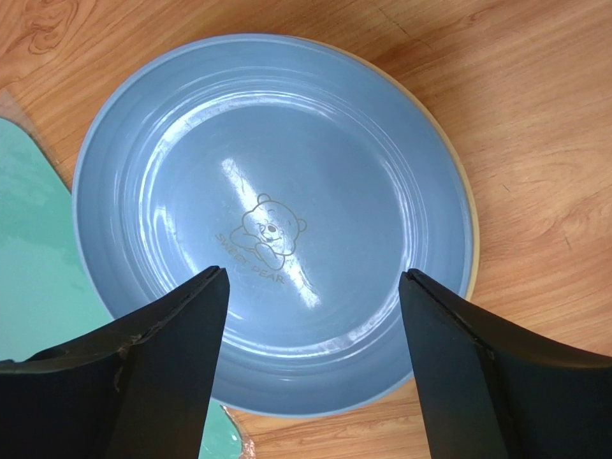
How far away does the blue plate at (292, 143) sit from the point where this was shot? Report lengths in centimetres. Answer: 20.1 cm
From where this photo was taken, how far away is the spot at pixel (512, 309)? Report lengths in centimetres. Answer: 21.5 cm
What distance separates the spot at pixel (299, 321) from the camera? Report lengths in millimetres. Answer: 234 mm
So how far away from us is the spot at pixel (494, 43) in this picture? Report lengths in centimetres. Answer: 17.6 cm
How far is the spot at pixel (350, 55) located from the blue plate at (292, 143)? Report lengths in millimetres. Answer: 53 mm
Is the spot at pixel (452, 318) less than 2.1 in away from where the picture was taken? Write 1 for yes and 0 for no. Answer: 0
